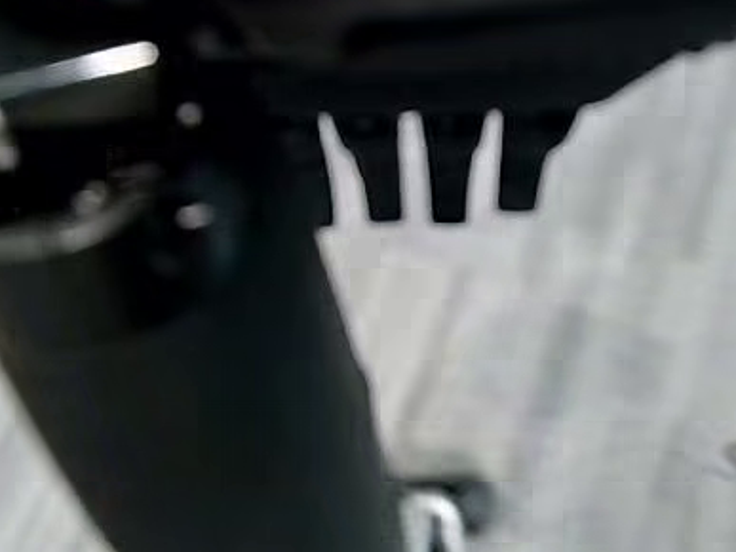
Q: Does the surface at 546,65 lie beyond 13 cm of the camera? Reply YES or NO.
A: NO
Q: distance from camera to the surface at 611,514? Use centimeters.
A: 61.5
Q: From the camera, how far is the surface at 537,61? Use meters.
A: 0.062
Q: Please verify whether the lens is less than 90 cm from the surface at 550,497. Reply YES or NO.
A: YES
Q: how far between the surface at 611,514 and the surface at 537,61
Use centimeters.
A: 66.6
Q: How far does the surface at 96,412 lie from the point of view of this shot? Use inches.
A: 2.6
